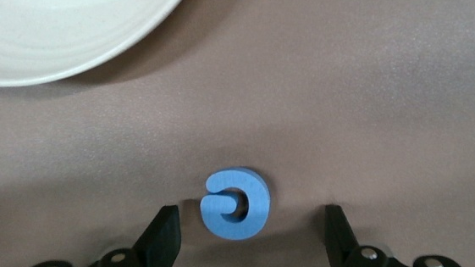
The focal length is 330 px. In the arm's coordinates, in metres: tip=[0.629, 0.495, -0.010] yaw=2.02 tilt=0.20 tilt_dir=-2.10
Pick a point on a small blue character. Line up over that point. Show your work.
Small blue character: pixel (218, 206)
Where the gripper would land: (251, 217)
Gap right in the picture ≈ -0.011 m
Gap up in the picture ≈ 0.011 m
Picture right, in the arm's axes = (cos(yaw), sin(yaw)) = (cos(2.02), sin(2.02)) = (-0.434, 0.901)
Picture up, in the arm's axes = (-sin(yaw), cos(yaw)) = (-0.901, -0.434)
Move = gap right * picture right + gap up * picture up = -0.011 * (-0.434, 0.901) + 0.011 * (-0.901, -0.434) = (-0.005, -0.015) m
Goal = tip + move = (0.629, 0.495) + (-0.005, -0.015) = (0.624, 0.480) m
Distance to move = sqrt((-0.005)^2 + (-0.015)^2) = 0.016 m
Lined up already (within 0.02 m)? 0.016 < 0.02, so yes
